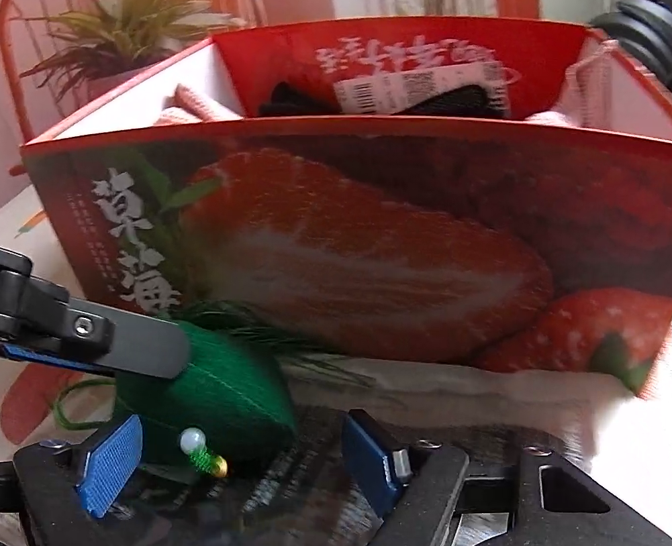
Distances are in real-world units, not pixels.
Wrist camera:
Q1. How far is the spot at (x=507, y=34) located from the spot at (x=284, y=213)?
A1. Approx. 24.5 cm

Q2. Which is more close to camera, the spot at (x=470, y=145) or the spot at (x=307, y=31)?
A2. The spot at (x=470, y=145)

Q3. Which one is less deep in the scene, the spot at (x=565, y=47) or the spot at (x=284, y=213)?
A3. The spot at (x=284, y=213)

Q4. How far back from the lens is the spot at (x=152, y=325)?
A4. Approx. 14.8 cm

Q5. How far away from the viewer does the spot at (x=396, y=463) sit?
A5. Approx. 9.4 cm

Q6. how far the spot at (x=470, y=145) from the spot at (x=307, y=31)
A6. Approx. 26.0 cm

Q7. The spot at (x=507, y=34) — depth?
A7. Approx. 31.9 cm

